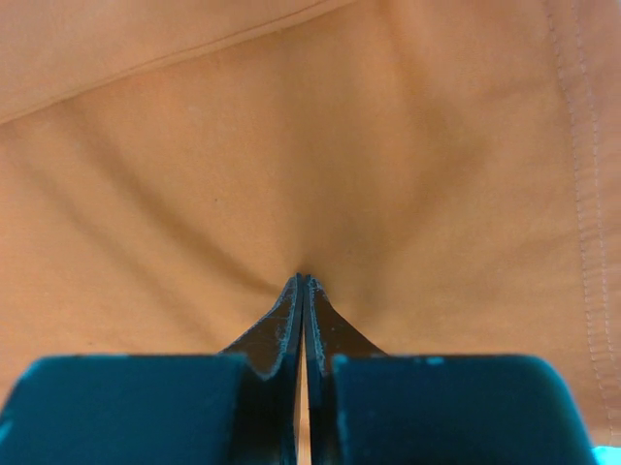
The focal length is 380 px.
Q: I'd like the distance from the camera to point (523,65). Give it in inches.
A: 4.7 in
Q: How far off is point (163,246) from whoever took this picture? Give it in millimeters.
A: 154 mm
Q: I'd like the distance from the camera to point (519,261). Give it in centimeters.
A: 14.3 cm
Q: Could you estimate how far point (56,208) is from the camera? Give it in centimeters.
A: 15.2 cm
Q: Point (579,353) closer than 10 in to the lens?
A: yes
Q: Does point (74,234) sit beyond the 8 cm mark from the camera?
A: yes
